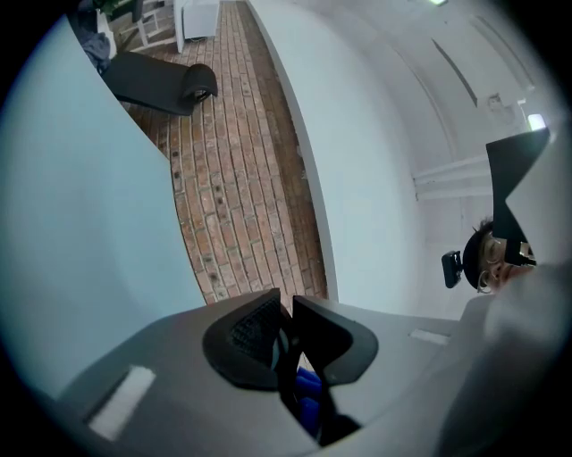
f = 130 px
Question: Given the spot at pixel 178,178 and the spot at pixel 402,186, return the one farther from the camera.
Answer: The spot at pixel 402,186

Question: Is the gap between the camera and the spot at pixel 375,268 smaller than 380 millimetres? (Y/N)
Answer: N

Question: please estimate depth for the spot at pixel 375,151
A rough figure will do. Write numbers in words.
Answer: Seven hundred seventy-one millimetres

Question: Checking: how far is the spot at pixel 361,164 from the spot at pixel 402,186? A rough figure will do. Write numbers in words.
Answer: Five hundred four millimetres

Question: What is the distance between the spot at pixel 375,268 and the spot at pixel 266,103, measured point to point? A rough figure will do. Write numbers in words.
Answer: One thousand two hundred ninety-six millimetres

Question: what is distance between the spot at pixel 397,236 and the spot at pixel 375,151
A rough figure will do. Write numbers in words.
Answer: Six hundred sixty-nine millimetres

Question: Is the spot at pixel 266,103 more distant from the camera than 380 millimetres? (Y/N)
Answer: Y

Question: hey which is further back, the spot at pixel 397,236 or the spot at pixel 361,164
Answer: The spot at pixel 397,236

